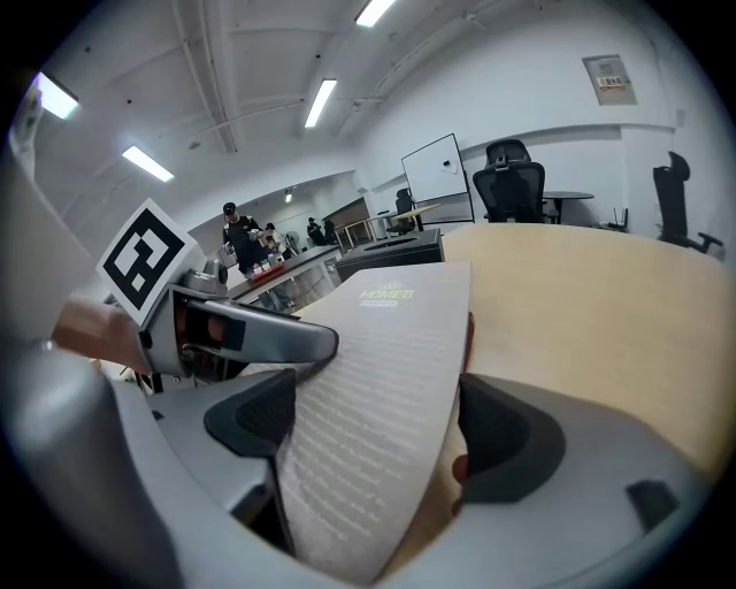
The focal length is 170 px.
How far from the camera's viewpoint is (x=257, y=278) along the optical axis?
1.202 metres

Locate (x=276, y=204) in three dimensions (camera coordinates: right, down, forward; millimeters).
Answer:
(-3578, -3142, 5421)

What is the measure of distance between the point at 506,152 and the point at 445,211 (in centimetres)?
214.1

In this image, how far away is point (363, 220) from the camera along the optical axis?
4872mm

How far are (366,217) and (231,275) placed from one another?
3997 mm

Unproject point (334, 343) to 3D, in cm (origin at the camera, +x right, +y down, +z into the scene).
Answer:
(-2.9, 3.8, 11.9)

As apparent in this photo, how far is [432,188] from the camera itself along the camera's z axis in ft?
8.573

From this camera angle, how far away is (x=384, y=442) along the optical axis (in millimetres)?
64

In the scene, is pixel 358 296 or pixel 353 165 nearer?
pixel 358 296

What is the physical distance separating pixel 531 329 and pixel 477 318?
0.072m

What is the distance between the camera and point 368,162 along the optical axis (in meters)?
3.710

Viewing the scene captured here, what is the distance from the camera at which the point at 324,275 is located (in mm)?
2061

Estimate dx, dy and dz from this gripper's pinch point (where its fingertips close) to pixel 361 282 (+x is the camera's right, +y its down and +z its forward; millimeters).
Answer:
(-12, -64, 131)

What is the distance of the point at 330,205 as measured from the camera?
636.4 centimetres

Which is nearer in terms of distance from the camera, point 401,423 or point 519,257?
point 401,423

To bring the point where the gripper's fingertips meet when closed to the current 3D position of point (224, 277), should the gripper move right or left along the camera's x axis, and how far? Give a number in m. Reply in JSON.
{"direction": "left", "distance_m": 0.137}

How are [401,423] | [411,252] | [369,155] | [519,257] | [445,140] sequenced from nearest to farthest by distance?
[401,423] < [411,252] < [519,257] < [445,140] < [369,155]

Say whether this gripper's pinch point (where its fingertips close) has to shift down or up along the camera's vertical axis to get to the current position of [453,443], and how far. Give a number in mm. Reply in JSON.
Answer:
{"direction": "down", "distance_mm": 68}

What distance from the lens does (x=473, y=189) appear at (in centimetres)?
222.1

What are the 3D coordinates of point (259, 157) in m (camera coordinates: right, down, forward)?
(-2.573, -2.972, 2.853)

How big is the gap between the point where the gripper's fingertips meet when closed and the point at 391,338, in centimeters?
3.2

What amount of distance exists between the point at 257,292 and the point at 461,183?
2.856 metres

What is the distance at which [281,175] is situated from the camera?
3.220 m

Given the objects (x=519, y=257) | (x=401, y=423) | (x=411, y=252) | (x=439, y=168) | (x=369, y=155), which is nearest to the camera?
(x=401, y=423)

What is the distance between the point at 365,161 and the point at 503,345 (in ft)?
16.074

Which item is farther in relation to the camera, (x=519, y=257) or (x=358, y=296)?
(x=519, y=257)
